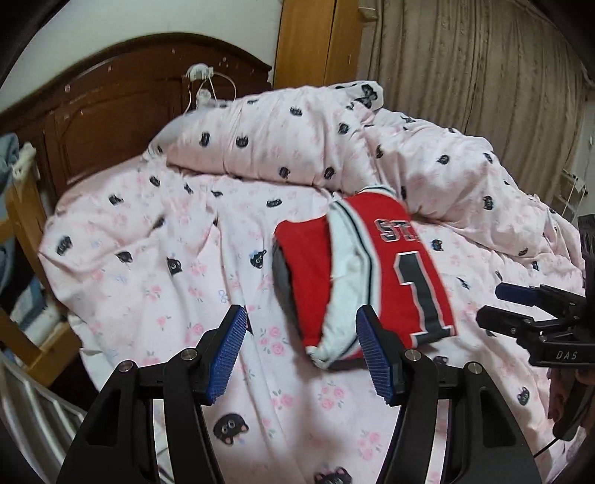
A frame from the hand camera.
If I drew a straight line from the pink floral bedsheet near 167,283 to the spot at 108,193, how long would it be? Use millimeters.
Close to 247 mm.

If I drew a straight line from the spot at 305,382 to the spot at 292,149, how long would it be? Use millimeters.
Close to 423 mm.

If I drew a straight line from the spot at 122,256 to the spot at 362,307, how long would it be? Use millimeters.
Close to 295 mm.

If I drew a straight line from the spot at 267,410 to the spot at 239,248, how long would it be? Use millimeters.
Close to 212 mm.

Report the depth value at the spot at 267,410. Use millimeters.
Estimated at 145 mm.

Could you estimate how much farther the pink floral bedsheet near 167,283 is from the camera than the spot at 305,382? Use millimeters.
I'd say 44 mm.

